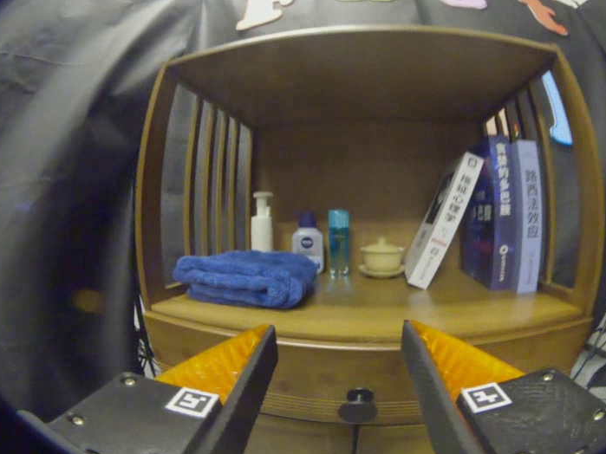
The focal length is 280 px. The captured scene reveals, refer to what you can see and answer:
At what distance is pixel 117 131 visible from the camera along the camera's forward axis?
615 mm

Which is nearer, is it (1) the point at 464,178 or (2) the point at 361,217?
(1) the point at 464,178

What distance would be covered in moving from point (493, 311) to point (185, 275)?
39.1 centimetres

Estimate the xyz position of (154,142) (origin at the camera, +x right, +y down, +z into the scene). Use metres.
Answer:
(-0.205, -0.127, 0.331)

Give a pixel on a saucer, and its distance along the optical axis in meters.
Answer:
[382, 275], 0.476 meters

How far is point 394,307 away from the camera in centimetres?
33.0

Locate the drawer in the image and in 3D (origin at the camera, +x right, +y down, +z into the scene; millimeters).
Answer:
(317, 380), at (9, 177, 246)

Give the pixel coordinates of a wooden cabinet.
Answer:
(586, 242)

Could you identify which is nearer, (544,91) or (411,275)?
(411,275)

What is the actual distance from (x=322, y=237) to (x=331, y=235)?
0.031m

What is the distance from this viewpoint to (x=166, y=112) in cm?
34.5

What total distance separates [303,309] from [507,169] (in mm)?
366

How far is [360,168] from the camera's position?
590 millimetres

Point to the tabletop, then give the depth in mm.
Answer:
(378, 315), 304 mm

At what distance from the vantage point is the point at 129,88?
2.004 ft

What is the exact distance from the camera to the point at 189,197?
1.391 feet

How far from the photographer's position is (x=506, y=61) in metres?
0.250

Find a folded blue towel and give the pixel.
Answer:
(248, 278)

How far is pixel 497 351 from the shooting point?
20.7 centimetres

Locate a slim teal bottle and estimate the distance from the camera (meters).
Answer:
(339, 240), 0.515 meters

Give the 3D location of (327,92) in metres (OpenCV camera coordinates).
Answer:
(0.035, -0.267, 0.438)

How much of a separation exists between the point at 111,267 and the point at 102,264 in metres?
0.028
